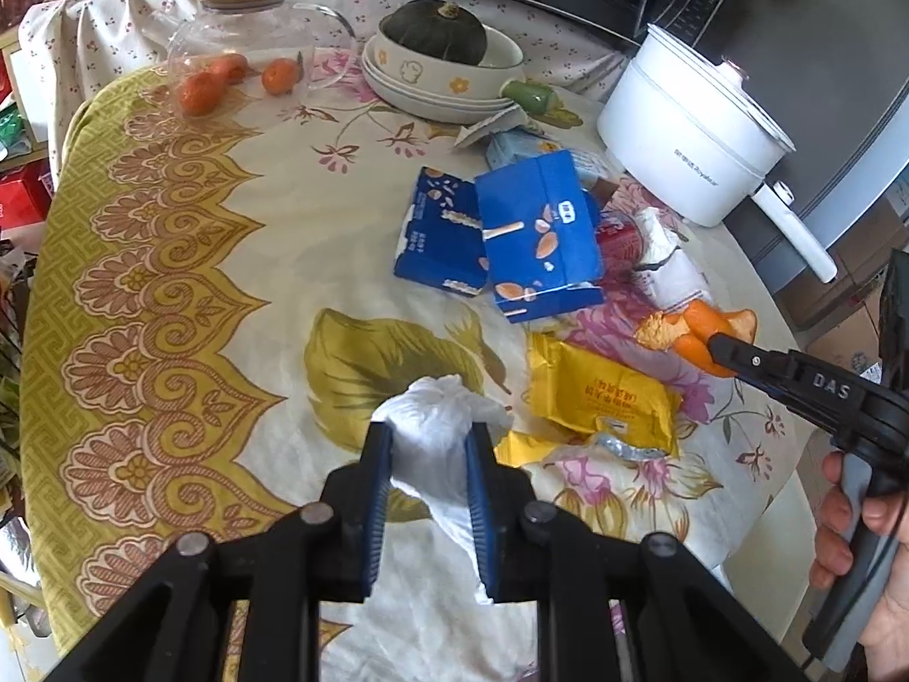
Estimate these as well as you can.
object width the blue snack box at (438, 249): 2 inches.
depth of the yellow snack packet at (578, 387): 10 inches.
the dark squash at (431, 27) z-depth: 11 inches.
